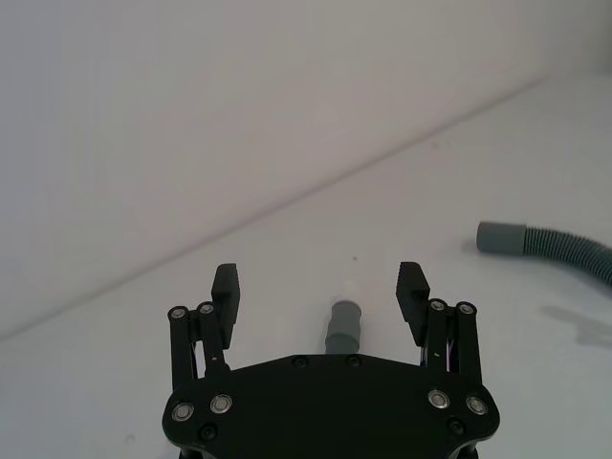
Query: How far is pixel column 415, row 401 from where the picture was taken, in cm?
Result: 9.4
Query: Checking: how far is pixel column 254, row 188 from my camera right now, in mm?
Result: 476
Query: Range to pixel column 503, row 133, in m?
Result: 0.570
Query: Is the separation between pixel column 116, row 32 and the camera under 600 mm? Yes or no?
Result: Yes
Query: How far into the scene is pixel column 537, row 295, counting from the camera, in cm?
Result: 31.2
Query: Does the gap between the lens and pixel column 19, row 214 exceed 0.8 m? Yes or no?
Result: No
